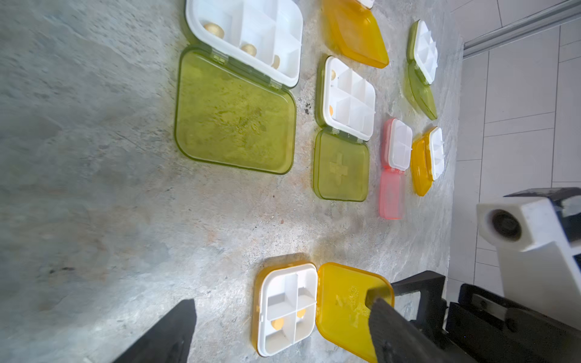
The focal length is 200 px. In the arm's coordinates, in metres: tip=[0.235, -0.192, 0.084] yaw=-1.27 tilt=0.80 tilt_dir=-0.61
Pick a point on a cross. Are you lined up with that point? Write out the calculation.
Cross: pixel (337, 168)
Going straight down, the gripper lands at: (222, 263)
Offset right in the image ≈ 0.131 m
Offset up in the image ≈ 0.072 m
Image right, in the arm's axes = (cos(yaw), sin(yaw)) = (cos(-1.27), sin(-1.27)) = (0.296, -0.955)
Image up, in the arm's axes = (-sin(yaw), cos(yaw)) = (0.955, 0.296)
Move = offset right × image right + offset up × image up = 0.131 × (0.296, -0.955) + 0.072 × (0.955, 0.296) = (0.108, -0.104) m
Target = tip + move = (0.235, -0.192) + (0.108, -0.104) = (0.343, -0.296) m
Length of the move = √(0.108² + (-0.104)²) = 0.150 m
Lined up (within 0.02 m)? 0.150 ≥ 0.02, so no
